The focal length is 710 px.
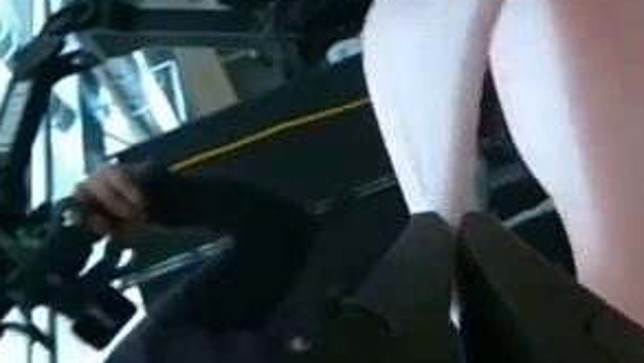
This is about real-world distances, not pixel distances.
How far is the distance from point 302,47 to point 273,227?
221mm

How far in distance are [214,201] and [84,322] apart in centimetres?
18.9

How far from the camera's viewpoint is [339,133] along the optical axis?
2669 mm

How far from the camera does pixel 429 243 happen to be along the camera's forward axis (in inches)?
3.63

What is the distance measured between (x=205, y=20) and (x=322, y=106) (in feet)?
6.323

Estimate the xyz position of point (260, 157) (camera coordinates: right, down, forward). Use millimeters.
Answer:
(-216, -91, 2612)

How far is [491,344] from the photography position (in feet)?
0.265

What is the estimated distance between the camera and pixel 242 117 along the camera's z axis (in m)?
2.714

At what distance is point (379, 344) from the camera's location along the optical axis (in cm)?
6.6

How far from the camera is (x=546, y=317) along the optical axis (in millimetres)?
70

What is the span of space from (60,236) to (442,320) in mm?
702

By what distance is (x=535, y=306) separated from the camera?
0.073 metres

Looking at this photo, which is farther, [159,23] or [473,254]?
[159,23]

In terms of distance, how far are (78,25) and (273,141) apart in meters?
1.863

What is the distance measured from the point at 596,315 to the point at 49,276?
27.79 inches

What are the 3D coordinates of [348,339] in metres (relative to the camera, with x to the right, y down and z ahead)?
(0.003, 0.015, 0.067)

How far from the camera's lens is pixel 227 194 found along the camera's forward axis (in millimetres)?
850

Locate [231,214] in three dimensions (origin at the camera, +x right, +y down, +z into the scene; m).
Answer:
(-0.102, 0.037, 0.845)

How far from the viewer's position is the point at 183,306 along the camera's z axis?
78.4 centimetres
